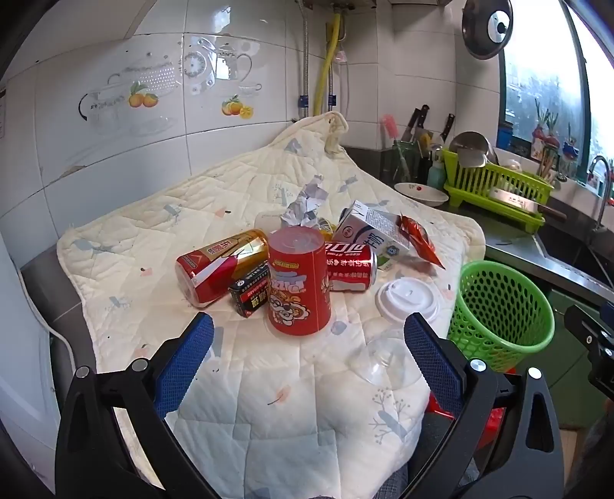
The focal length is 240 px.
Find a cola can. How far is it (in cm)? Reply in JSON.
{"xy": [352, 268], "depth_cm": 29.7}
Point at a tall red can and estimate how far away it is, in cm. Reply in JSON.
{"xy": [299, 280], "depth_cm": 22.2}
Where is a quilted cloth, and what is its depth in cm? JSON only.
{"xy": [245, 403], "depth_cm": 18.9}
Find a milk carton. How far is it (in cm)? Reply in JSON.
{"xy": [370, 230], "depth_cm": 33.1}
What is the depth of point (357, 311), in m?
0.300
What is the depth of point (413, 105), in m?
0.827
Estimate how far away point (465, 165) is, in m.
0.548
